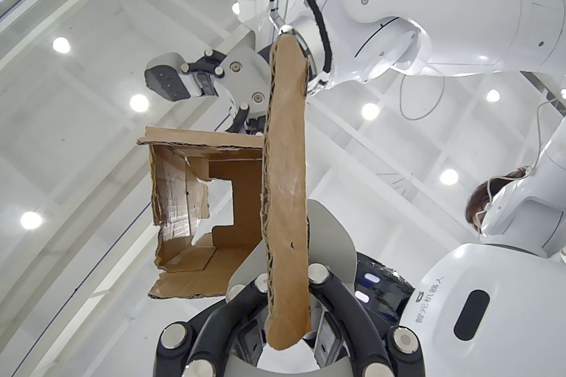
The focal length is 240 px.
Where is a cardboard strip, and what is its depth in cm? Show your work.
Pixel: (285, 161)
Edges: (283, 35), (286, 348)
Apparent span = sqrt((286 - 283)^2 + (348 - 35)^2) = 313 px
True span ≈ 11.1 cm
Depth = focal length * true span / apparent span = 240 * 11.1 / 313 = 8.5 cm
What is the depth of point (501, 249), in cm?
32.5
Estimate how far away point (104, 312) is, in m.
3.42
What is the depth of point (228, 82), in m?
0.24
